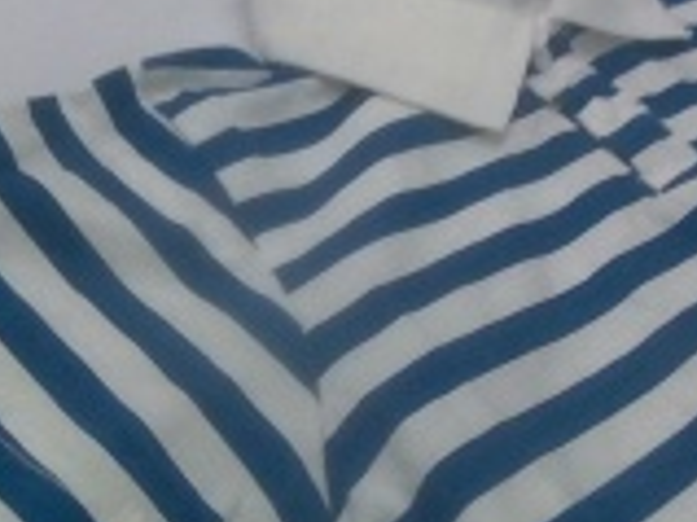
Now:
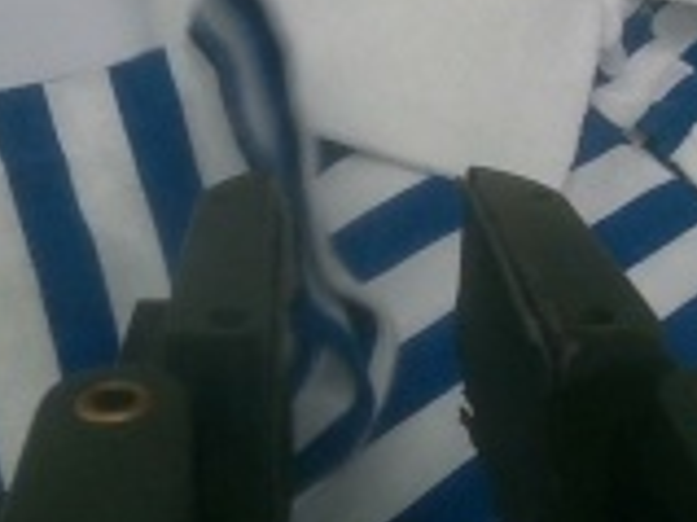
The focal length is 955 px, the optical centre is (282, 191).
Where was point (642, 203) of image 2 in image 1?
[554, 140]
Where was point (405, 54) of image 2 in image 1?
[410, 42]
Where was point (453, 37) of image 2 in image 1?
[440, 34]
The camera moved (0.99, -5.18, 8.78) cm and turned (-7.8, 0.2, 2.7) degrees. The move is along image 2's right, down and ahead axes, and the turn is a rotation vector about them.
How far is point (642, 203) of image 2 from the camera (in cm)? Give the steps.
Match in image 1: (554, 140)
Lens distortion: small
With the camera's turn undone = (554, 140) rotated by (7.8, -0.2, -2.7) degrees = (549, -5)
Disparity in y = -5 − 203 = -208 px
Pixels from centre = -5 − 191 = -196 px
Depth = (focal length × move down − pixels from centre × move ahead) / disparity = (955 × (-5.18) − (-196) × 8.78) / (-208) = (-4946.9 − (-1720.88)) / (-208) = -3226.02 / (-208) = 15.5 cm
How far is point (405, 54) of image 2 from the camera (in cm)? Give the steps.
Match in image 1: (410, 42)
Lens distortion: small
With the camera's turn undone = (410, 42) rotated by (7.8, -0.2, -2.7) degrees = (400, -101)
Disparity in y = -101 − 54 = -155 px
Pixels from centre = -101 − 191 = -292 px
Depth = (focal length × move down − pixels from centre × move ahead) / disparity = (955 × (-5.18) − (-292) × 8.78) / (-155) = (-4946.9 − (-2563.76)) / (-155) = -2383.14 / (-155) = 15.4 cm
